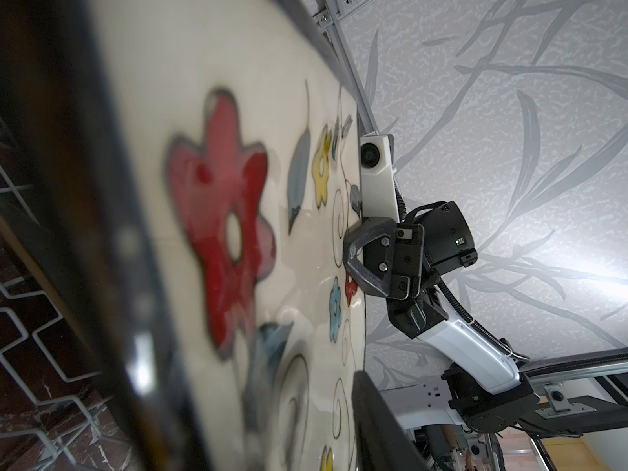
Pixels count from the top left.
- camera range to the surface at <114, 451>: 29 cm
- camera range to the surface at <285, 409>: 8 cm
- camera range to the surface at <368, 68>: 65 cm
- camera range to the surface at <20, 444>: 23 cm
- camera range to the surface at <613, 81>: 57 cm
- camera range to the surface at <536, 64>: 59 cm
